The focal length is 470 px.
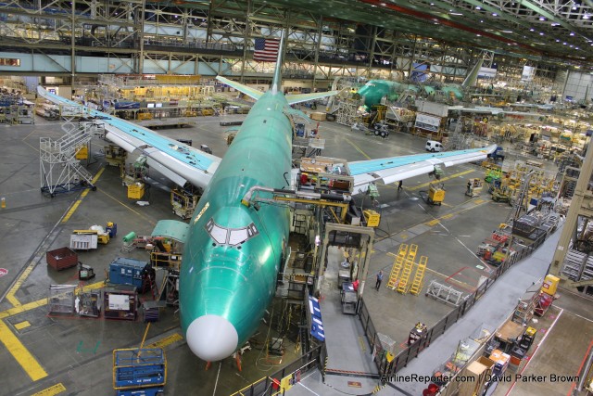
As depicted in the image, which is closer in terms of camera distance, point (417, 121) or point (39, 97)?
point (39, 97)

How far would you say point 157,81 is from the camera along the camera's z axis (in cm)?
6106

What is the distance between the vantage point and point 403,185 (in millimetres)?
46938

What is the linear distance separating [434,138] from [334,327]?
191ft

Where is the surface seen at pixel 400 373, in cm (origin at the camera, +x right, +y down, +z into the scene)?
(323, 543, 1444)

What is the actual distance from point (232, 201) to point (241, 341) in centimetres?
555

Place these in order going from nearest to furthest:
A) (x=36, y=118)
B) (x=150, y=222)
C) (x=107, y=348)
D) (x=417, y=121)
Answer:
(x=107, y=348), (x=150, y=222), (x=36, y=118), (x=417, y=121)

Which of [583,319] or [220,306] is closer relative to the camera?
[220,306]

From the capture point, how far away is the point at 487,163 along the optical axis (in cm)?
5866

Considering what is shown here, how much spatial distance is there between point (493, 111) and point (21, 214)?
64955mm

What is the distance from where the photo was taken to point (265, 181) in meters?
21.5

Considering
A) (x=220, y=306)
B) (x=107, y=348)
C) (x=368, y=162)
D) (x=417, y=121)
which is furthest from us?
(x=417, y=121)

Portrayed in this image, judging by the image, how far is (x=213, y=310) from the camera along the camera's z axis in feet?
48.5

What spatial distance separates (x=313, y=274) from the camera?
19.6m

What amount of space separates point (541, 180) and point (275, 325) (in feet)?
116

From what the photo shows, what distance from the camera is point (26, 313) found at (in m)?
21.0

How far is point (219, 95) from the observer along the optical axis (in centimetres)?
7025

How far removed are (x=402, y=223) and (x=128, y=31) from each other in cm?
4779

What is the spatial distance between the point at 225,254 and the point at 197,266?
1059mm

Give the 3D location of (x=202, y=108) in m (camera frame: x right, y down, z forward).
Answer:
(-13.57, -12.97, 67.12)

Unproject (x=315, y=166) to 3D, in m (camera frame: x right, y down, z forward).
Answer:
(1.00, -1.66, 24.50)

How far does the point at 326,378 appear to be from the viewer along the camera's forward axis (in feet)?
46.3
